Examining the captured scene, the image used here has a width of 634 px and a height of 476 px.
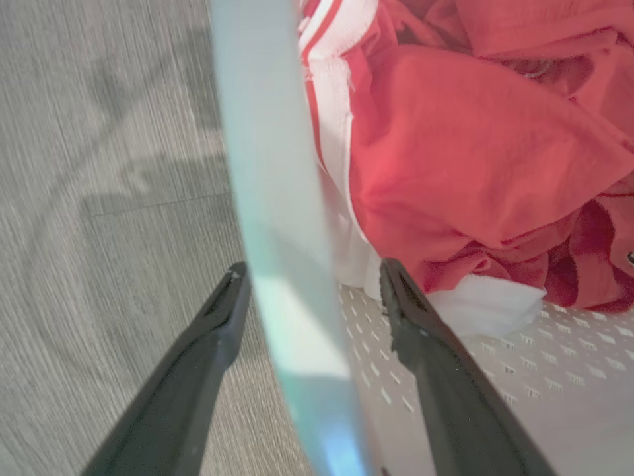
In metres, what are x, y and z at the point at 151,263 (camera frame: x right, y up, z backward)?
(-0.106, -0.016, -0.210)

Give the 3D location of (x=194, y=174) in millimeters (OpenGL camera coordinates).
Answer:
(-75, 39, -199)

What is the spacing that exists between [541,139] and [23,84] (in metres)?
0.265

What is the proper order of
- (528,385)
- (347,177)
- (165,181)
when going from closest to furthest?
(347,177) < (528,385) < (165,181)

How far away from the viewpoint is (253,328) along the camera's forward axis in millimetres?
233

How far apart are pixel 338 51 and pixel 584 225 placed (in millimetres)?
169

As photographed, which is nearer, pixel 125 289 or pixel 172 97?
pixel 172 97

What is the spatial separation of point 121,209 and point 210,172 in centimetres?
5.8

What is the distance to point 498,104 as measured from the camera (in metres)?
0.131

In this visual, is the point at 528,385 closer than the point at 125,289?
Yes

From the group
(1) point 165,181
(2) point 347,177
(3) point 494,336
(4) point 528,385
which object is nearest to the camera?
(2) point 347,177

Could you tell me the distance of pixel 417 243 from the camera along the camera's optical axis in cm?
14.8

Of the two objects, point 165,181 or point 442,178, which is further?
point 165,181

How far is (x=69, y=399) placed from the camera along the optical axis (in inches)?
8.88

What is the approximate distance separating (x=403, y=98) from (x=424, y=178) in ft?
0.113

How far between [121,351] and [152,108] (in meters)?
0.161

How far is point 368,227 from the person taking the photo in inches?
5.37

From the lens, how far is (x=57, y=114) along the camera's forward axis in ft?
0.585

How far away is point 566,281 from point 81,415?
1.079ft

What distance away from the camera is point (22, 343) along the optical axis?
21.0 centimetres

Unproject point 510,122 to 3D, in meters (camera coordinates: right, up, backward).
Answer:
(0.083, 0.049, -0.133)

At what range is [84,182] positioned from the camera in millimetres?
190

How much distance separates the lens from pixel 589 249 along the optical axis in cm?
17.7
